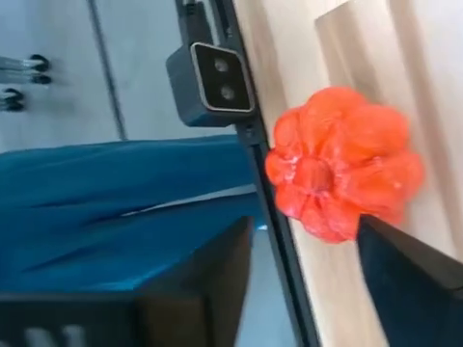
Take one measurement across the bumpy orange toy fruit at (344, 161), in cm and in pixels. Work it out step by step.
Physical size ≈ 6.8 cm
Edge pixels: (275, 185), (407, 140)
Apparent size = √((407 - 275)² + (185 - 140)²) = 139 px
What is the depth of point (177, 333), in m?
0.04
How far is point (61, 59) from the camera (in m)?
1.87
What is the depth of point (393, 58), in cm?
17.1
